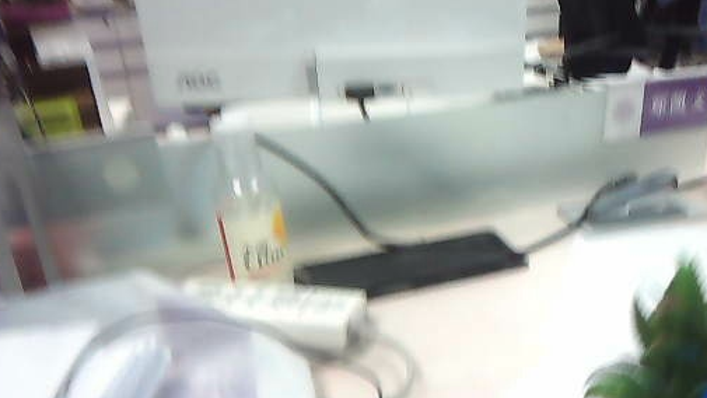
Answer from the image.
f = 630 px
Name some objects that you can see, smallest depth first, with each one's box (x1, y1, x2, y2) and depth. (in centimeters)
1. white power strip: [183, 279, 367, 353], 57.8 cm
2. plastic bottle: [214, 132, 293, 283], 64.6 cm
3. black power strip: [295, 231, 526, 298], 73.9 cm

